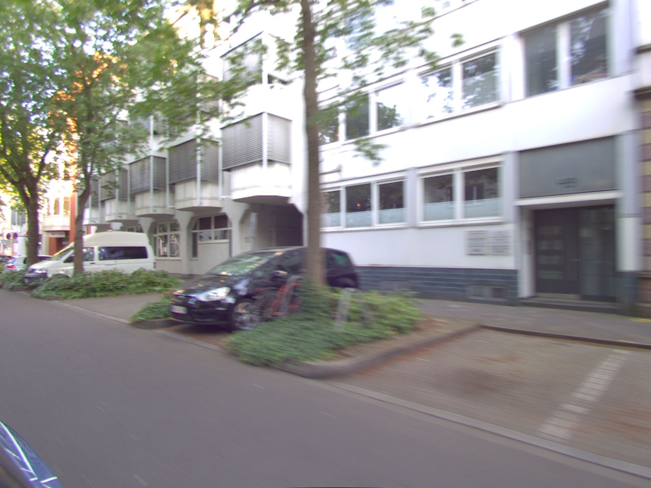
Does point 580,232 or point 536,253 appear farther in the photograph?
point 536,253

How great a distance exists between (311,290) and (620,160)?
7.00 meters

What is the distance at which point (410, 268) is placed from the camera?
11.7 m

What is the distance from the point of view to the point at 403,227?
39.3ft

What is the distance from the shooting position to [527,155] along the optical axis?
9556 mm

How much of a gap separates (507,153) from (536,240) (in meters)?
2.34

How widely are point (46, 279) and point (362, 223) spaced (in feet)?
40.8

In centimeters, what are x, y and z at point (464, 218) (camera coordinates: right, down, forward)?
(373, -67, 1073)

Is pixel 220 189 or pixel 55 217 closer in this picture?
pixel 220 189

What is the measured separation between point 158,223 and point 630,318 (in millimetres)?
22261

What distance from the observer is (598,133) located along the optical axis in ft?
27.9

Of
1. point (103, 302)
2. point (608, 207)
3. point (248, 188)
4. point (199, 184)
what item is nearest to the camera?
point (608, 207)

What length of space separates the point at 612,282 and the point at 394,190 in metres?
8.79

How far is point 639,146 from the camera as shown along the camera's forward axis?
8.02 meters

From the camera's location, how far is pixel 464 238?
34.8 ft

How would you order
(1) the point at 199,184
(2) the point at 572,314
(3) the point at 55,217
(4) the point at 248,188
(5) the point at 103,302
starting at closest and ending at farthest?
(2) the point at 572,314
(5) the point at 103,302
(4) the point at 248,188
(1) the point at 199,184
(3) the point at 55,217

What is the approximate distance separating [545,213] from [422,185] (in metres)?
3.29

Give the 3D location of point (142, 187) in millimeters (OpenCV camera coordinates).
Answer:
(-9793, -2931, 22053)

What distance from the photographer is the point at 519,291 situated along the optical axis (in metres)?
9.60

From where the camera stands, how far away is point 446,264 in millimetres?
10920

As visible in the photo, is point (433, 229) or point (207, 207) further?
point (207, 207)

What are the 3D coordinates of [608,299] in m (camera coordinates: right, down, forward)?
(6.58, 1.26, 9.23)

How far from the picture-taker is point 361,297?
6719 mm
